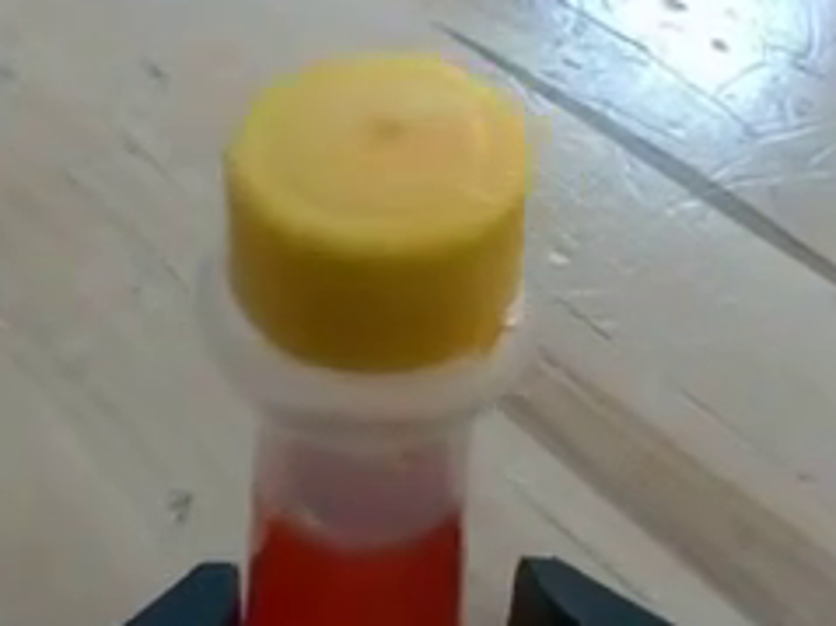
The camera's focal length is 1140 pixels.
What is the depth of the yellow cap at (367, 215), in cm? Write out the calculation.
Real size: about 2.0 cm
Edge pixels: (229, 215), (522, 215)
Size in the image = 522 - 229 = 293 px
Depth = focal length * real size / size in the image = 1140 * 2.0 / 293 = 7.8 cm
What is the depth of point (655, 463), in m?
0.109
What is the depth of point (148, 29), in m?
0.145
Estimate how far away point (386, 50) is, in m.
0.143
